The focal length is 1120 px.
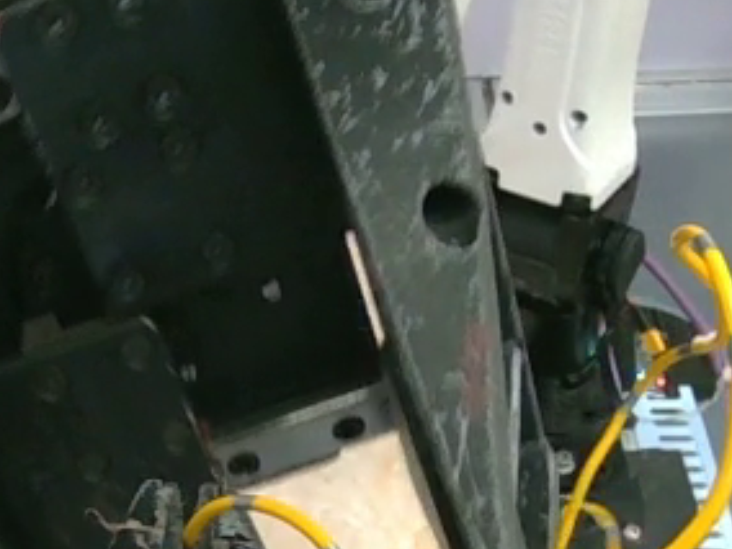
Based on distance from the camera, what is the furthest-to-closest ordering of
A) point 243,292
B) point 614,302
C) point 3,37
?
point 614,302, point 243,292, point 3,37

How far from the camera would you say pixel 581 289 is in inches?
22.78

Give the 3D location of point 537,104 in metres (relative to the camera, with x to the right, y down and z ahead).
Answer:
(0.076, -0.077, 0.539)

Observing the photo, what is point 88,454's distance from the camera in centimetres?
16.9

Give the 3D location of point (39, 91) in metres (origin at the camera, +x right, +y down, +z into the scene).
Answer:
(-0.045, -0.025, 0.150)

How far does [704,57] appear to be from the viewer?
0.910 m

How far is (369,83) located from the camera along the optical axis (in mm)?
145

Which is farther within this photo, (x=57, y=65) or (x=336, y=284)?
(x=336, y=284)

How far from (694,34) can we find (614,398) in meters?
0.367

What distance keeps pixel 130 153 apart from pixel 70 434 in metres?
0.045

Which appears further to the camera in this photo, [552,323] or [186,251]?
[552,323]

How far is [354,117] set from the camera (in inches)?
5.71

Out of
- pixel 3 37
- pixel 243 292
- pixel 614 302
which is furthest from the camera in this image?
pixel 614 302

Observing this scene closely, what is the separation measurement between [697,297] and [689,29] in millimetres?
257

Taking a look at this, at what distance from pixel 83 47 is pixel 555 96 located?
1.323 feet

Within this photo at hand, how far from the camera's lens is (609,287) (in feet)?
1.899

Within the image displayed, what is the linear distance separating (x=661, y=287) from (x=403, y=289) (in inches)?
24.29

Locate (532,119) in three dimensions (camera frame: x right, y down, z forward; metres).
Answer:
(0.074, -0.071, 0.544)

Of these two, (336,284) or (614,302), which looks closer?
(336,284)

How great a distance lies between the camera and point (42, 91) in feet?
0.492

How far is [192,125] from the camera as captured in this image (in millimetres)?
156

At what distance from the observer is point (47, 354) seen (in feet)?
0.537

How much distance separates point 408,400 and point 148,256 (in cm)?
4.5
